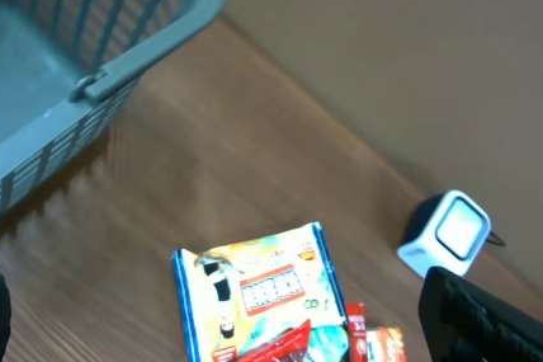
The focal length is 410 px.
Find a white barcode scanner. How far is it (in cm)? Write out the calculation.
Location: (447, 234)
Opposite edges: (419, 275), (467, 197)
Apparent size = √((467 − 419)² + (275 − 197)²) = 92 px
Physical size ≈ 14.0 cm
Depth = focal length × physical size / apparent size = 410 × 14.0 / 92 = 62.4 cm
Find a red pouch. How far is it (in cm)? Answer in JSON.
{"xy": [286, 347], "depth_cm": 44.7}
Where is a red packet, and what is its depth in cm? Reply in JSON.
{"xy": [357, 323], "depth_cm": 52.5}
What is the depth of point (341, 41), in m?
0.622
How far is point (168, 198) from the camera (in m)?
0.533
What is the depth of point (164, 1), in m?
0.359
